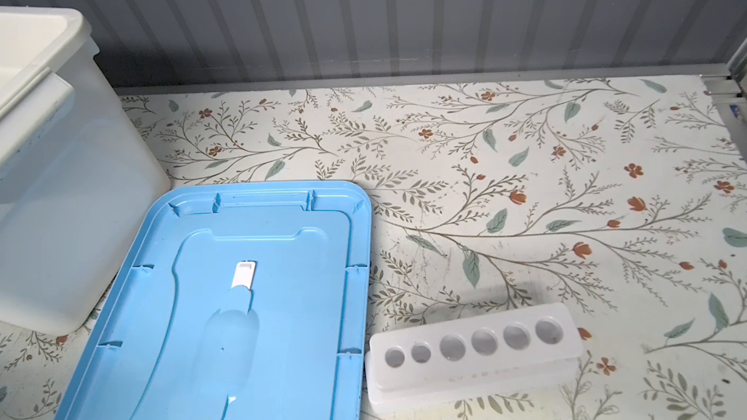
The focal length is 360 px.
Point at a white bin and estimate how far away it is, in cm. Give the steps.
Position in the image: (23, 178)
Endpoints: (24, 8), (24, 326)
Apparent size = 326 - 8 = 318 px
Actual size ≈ 24.9 cm
Distance from the camera = focal length * actual size / apparent size = 360 * 24.9 / 318 = 28.2 cm
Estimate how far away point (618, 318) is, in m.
0.288
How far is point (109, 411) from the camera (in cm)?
29.6
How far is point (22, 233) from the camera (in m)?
0.274
